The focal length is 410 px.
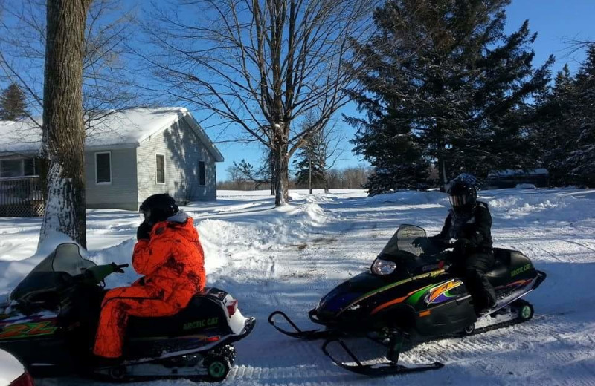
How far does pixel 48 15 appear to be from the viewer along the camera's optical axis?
6633 mm

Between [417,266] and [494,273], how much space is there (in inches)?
41.2

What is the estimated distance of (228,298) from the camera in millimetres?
3555

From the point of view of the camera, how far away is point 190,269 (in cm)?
324

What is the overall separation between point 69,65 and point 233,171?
223 ft

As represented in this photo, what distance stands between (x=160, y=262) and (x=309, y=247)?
247 inches

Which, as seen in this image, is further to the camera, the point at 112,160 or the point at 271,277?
the point at 112,160

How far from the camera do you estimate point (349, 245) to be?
925 centimetres

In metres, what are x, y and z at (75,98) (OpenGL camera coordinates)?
(-3.62, 1.55, -6.76)

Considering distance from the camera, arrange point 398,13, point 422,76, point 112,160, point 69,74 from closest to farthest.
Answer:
1. point 69,74
2. point 398,13
3. point 112,160
4. point 422,76

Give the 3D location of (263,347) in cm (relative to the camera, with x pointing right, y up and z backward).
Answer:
(-33, -149, -401)

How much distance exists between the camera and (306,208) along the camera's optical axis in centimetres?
1588

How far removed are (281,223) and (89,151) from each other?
1197 centimetres

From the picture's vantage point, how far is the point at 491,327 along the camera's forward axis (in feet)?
13.9

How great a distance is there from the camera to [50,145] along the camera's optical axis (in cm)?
658

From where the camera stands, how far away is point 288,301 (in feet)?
17.9

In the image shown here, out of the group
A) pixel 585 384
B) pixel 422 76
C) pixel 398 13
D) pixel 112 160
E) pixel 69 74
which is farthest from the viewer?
pixel 422 76

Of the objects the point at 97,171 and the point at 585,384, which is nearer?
the point at 585,384

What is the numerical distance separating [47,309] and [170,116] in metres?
19.6

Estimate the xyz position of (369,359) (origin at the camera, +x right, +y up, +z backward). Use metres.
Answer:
(0.64, -1.49, -3.69)

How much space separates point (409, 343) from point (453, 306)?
0.54 metres

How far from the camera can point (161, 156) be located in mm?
21344

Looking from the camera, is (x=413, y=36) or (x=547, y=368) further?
(x=413, y=36)
